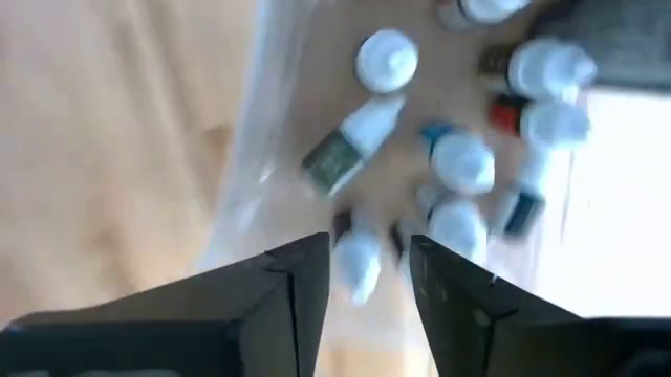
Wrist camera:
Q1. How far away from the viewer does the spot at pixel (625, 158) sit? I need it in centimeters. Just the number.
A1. 16.0

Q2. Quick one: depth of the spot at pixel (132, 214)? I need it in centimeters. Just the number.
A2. 14.9

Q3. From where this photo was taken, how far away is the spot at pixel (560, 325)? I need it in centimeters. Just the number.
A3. 4.3

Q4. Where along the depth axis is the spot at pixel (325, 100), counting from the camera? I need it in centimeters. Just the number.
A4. 13.9

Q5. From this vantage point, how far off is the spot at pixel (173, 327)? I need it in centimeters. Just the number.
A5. 3.5

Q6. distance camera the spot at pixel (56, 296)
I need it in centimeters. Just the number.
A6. 16.0

